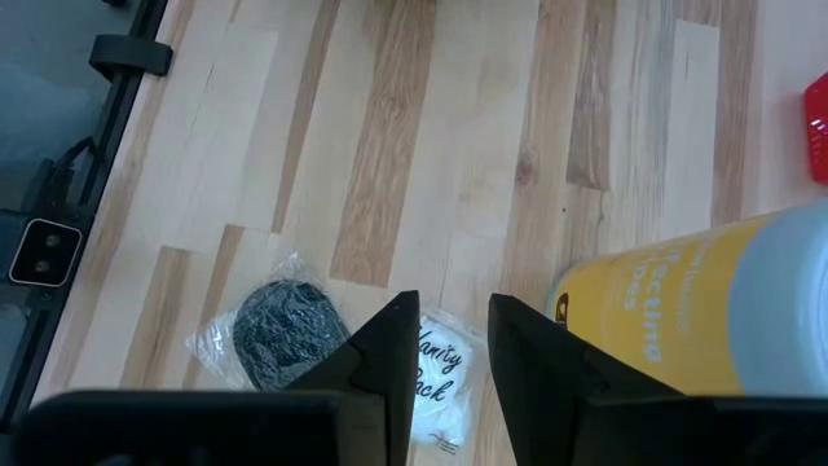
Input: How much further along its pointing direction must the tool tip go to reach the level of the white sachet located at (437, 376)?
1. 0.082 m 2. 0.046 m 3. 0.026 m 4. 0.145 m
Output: 4.
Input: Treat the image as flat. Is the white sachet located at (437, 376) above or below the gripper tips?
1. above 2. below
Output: 2.
